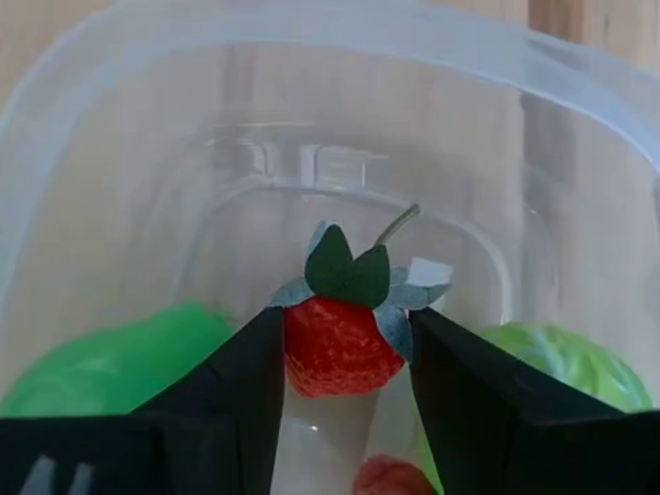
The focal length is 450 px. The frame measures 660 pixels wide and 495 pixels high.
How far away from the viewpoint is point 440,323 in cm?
9.4

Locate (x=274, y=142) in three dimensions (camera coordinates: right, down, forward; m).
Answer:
(-0.018, -0.034, 0.144)

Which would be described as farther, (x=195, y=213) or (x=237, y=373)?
(x=195, y=213)

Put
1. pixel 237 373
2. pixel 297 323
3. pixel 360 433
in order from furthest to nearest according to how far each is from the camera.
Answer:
1. pixel 360 433
2. pixel 297 323
3. pixel 237 373

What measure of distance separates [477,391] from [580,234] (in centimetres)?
9.5

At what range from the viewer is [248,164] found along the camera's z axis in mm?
144

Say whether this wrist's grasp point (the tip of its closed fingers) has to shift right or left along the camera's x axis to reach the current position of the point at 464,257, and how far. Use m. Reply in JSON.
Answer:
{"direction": "right", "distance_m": 0.037}

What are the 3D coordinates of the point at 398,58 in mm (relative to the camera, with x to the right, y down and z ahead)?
(22, -62, 147)

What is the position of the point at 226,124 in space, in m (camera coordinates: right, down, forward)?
(-0.034, -0.040, 0.145)

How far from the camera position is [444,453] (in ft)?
0.27

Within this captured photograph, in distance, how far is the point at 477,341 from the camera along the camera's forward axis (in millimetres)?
84

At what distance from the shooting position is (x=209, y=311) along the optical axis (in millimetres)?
138

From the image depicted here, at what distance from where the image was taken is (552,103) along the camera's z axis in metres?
0.15

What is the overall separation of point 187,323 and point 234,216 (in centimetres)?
3.7

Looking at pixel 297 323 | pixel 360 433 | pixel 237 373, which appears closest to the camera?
pixel 237 373

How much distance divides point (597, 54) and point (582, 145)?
3.0cm

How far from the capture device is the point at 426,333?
9.0cm

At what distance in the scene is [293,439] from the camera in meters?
0.14

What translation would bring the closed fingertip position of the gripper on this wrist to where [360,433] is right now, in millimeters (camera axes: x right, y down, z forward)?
(4, 38, 26)

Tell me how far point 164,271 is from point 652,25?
0.17 m

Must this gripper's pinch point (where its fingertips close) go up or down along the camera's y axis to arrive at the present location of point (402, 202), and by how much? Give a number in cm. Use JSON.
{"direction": "up", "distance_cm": 3.3}

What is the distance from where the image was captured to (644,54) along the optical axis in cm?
14.7

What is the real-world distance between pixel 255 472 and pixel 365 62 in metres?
0.12

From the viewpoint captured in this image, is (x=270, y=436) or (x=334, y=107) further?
(x=334, y=107)

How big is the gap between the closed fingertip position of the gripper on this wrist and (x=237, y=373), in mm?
44

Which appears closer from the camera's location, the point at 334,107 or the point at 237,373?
the point at 237,373

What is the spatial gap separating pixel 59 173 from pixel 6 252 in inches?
1.22
